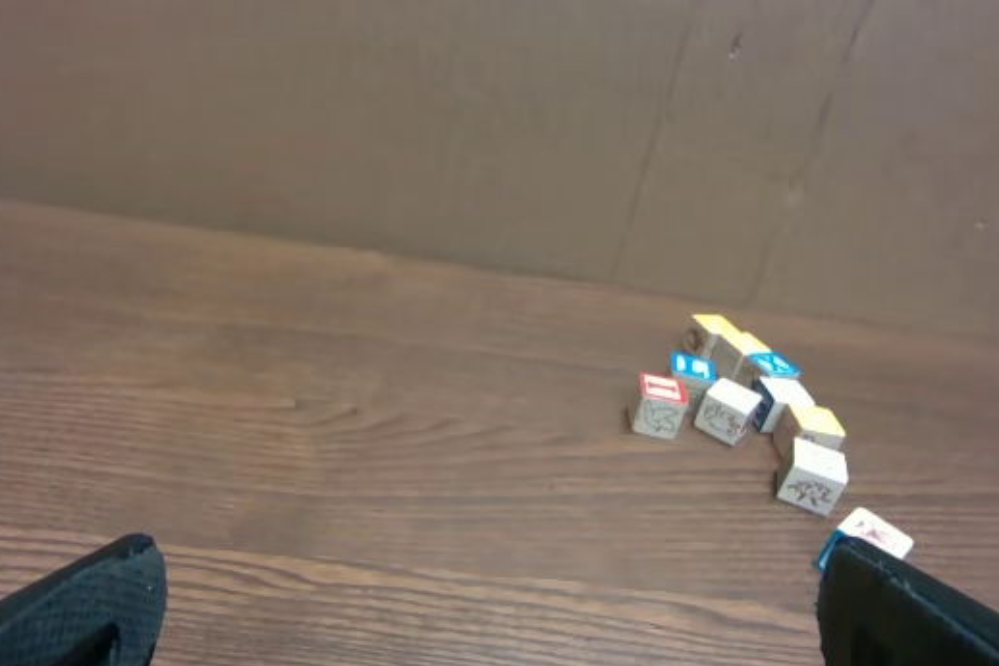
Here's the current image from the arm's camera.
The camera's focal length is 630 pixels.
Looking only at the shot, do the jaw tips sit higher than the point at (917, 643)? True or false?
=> true
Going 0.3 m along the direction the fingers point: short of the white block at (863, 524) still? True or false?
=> false
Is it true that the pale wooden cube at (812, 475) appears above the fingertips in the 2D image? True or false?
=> true
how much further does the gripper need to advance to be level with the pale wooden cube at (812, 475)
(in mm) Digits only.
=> 226
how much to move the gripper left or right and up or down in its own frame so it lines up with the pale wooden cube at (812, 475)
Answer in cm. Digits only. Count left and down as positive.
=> [-19.4, 15.6]
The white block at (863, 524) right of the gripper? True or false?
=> true
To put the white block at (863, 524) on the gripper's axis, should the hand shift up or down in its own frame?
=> down
